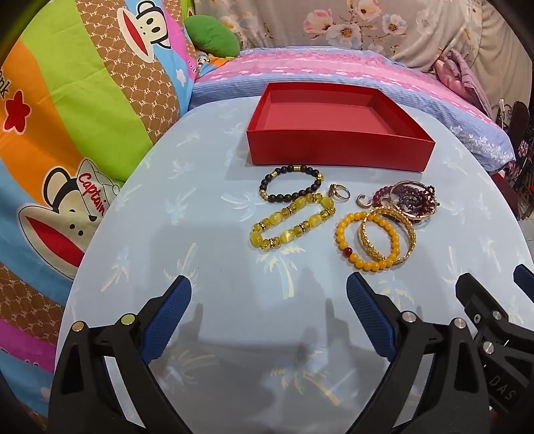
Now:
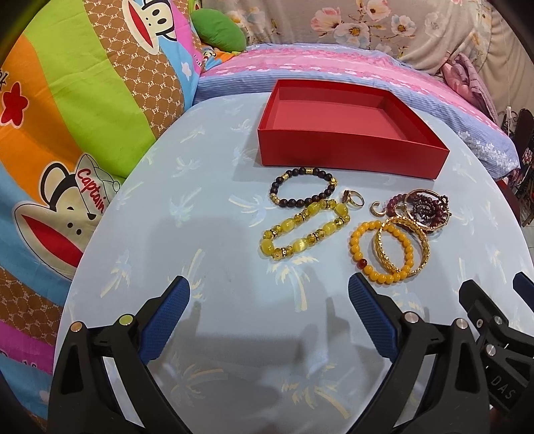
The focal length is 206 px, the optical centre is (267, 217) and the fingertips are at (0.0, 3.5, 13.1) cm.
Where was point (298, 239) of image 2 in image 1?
[285, 231]
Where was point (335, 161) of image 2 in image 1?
[323, 157]
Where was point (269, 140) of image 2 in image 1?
[258, 141]
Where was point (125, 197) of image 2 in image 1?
[124, 199]
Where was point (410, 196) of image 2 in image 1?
[396, 188]
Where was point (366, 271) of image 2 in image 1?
[351, 260]
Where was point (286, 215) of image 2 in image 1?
[274, 209]
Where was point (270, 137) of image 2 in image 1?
[260, 137]
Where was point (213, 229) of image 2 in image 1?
[206, 225]
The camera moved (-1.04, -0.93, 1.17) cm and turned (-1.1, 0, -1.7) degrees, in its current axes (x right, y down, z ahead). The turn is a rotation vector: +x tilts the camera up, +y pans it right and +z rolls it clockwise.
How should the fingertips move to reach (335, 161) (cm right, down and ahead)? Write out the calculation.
In image 1: (323, 157)
Lens distortion: too large to triangulate
Estimated depth ~ 21.9 cm
Right of the camera ~ 7.8 cm
Down from the camera ~ -6.4 cm
Offset = (right, down, depth) - fingertips = (7.8, -6.4, 21.9) - (0.0, 3.5, 13.1) = (7.8, -9.9, 8.8) cm
Between the fingers? no
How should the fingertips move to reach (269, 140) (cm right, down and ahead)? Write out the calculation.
In image 1: (258, 141)
Lens distortion: small
With the camera's turn undone = (258, 141) rotated by (1.1, 0, 1.7) degrees = (260, 136)
Shift in x = 260 - 269 = -9 px, too small to triangulate
Estimated depth ~ 21.1 cm
Right of the camera ~ 0.2 cm
Down from the camera ~ -8.2 cm
Offset = (right, down, depth) - fingertips = (0.2, -8.2, 21.1) - (0.0, 3.5, 13.1) = (0.2, -11.7, 8.0) cm
Between the fingers? no
